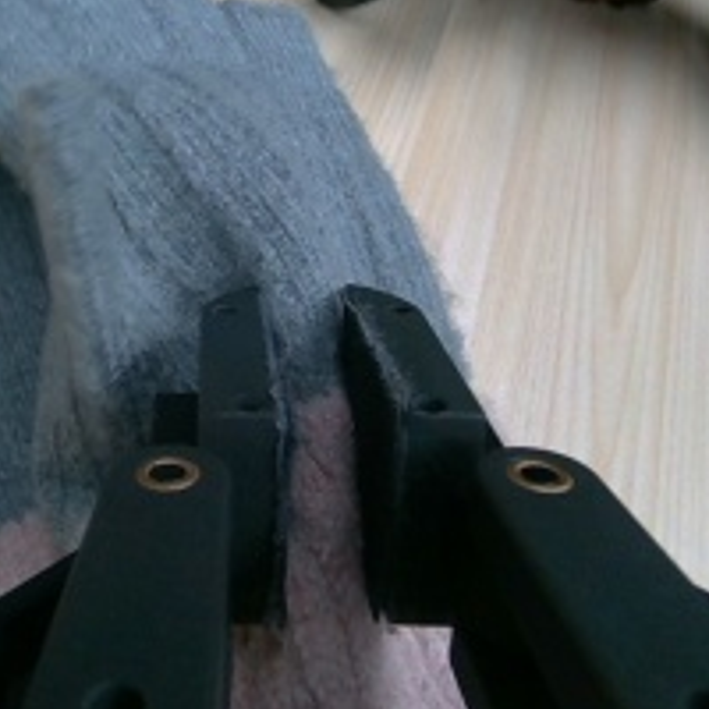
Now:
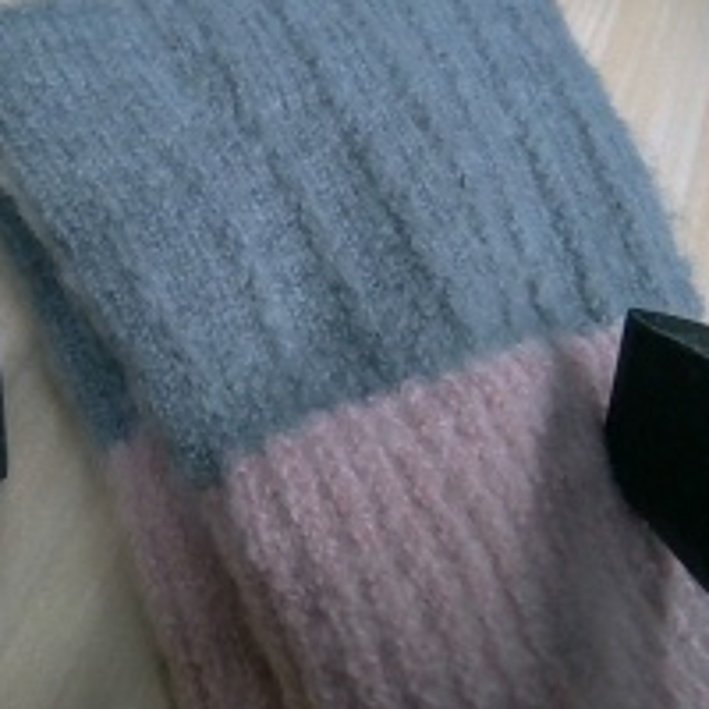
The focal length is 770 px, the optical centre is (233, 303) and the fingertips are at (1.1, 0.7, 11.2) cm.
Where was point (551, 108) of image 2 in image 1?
[343, 208]
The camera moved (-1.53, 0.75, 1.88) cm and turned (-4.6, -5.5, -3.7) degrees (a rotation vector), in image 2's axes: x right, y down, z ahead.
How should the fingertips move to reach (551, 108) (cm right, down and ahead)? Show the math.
Match in image 1: (343, 208)
Lens distortion: small
Corrected for the turn = (343, 208) rotated by (4.6, 5.5, 3.7) degrees = (430, 152)
Disparity in x = 430 − 551 = -121 px
Pixels from centre = 430 − 233 = 197 px
Depth = (focal length × move right − pixels from centre × move ahead) / disparity = (770 × (-1.53) − 197 × 1.88) / (-121) = (-1178.1 − 370.36) / (-121) = -1548.46 / (-121) = 12.8 cm
Right of the camera = (x − centre x) × depth / focal length = (551 − 233) × 12.8 / 770 = 5.3 cm
Down from the camera = (y − centre y) × depth / focal length = (108 − 303) × 12.8 / 770 = -3.2 cm
From the fingertips = (right, down, depth) − fingertips = (5.3, -3.2, 12.8) − (1.1, 0.7, 11.2) = (4.2, -3.9, 1.6) cm
Between the fingers? no
